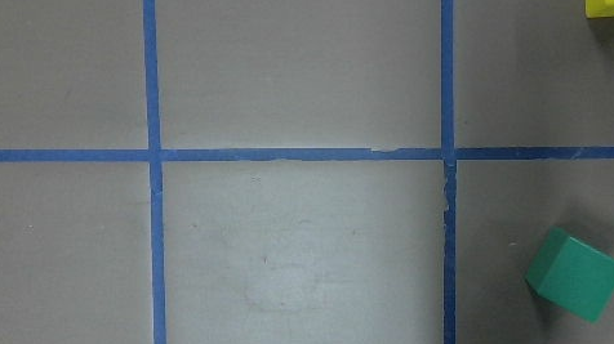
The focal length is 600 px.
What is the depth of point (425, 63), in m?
0.479
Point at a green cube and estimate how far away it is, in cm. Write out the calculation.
Pixel: (572, 273)
Opposite edges: (536, 254), (611, 296)
Size in the image = sqrt((611 - 536)^2 + (296 - 254)^2) = 86 px
Actual size: about 6.2 cm
Depth = focal length * actual size / size in the image = 600 * 6.2 / 86 = 43.3 cm
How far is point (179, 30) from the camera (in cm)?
48.0
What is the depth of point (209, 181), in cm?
48.8
